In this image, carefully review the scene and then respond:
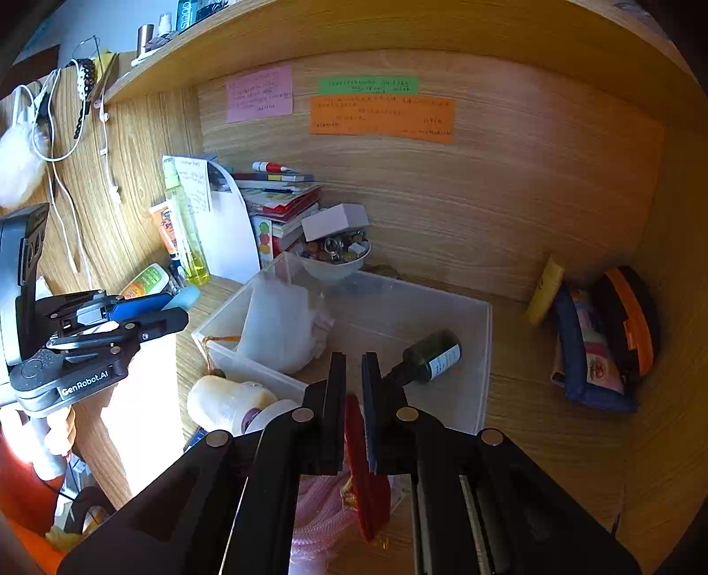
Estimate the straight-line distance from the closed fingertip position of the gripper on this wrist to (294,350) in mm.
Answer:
145

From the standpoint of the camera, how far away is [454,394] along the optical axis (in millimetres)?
256

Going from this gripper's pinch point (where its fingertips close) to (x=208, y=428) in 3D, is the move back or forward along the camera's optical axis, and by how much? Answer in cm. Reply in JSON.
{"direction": "forward", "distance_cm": 6.0}

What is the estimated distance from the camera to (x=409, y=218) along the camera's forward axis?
1.247 ft

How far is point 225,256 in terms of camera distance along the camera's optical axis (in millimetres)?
396

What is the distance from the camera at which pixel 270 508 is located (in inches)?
1.66

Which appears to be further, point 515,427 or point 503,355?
point 503,355

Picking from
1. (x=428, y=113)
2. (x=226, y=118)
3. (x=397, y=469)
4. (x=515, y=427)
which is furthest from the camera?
(x=226, y=118)

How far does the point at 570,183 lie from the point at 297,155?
40.4cm

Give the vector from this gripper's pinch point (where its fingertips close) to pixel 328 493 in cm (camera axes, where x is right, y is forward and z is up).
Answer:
(-1.7, 3.2, -11.0)

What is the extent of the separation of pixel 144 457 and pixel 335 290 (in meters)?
0.303

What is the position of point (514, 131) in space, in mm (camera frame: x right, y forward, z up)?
(203, 247, 201)

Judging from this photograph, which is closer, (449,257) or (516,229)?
(516,229)

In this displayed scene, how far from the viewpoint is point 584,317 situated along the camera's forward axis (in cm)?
24.0

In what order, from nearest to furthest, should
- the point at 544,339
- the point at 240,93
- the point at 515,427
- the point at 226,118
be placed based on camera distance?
the point at 515,427, the point at 544,339, the point at 240,93, the point at 226,118

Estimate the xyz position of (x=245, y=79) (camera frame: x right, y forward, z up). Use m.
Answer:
(-0.175, 0.327, 0.359)

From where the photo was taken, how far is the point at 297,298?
0.923 ft

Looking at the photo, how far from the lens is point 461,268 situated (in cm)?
38.9

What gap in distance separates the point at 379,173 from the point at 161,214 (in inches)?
14.84

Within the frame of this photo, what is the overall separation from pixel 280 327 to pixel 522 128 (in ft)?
1.213

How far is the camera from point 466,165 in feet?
0.995

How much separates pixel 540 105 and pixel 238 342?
17.54 inches

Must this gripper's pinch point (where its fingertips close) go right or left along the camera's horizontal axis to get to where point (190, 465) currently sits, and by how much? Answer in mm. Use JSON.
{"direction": "left", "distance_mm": 43}

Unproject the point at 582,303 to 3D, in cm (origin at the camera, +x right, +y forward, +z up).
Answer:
(30.0, 25.8, -1.2)

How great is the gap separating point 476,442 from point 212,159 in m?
0.554

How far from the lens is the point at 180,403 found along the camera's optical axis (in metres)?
0.243

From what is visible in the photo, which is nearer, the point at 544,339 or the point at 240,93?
the point at 544,339
